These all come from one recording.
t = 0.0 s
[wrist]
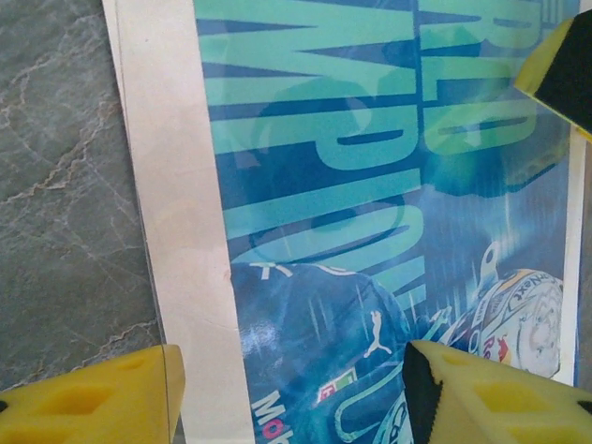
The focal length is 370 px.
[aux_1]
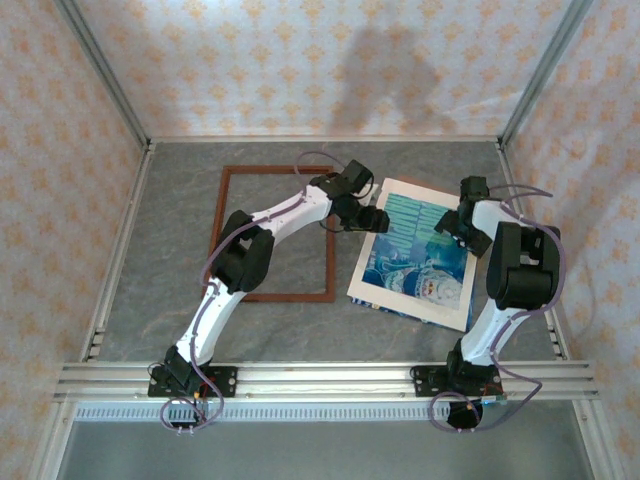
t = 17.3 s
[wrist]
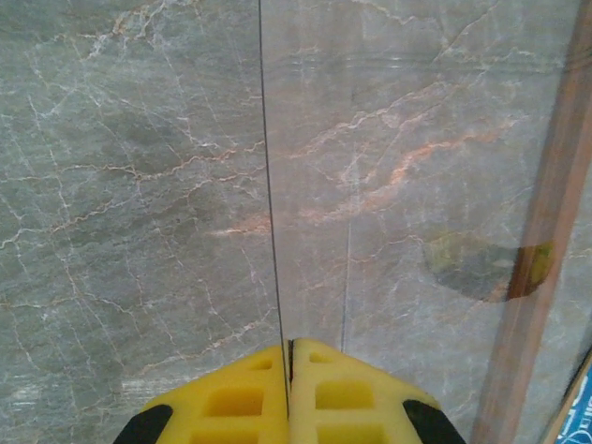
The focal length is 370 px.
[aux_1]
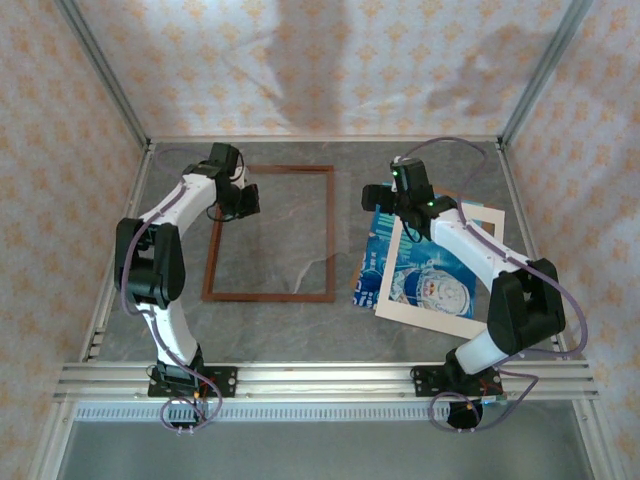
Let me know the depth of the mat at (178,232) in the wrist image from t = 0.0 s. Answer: approximately 11.7 cm
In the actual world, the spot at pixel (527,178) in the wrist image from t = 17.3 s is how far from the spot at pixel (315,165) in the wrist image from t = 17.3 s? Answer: approximately 14.3 cm
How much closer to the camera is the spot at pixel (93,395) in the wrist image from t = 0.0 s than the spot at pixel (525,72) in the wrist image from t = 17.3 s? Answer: 13.5 cm
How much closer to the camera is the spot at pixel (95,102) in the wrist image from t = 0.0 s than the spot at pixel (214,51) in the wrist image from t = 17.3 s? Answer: 4.3 cm
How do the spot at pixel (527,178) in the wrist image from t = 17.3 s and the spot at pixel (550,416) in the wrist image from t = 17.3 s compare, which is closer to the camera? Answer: the spot at pixel (527,178) in the wrist image from t = 17.3 s
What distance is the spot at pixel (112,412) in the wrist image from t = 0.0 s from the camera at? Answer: approximately 6.0 cm
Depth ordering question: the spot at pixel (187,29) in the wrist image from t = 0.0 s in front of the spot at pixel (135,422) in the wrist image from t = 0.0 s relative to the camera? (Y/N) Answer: N
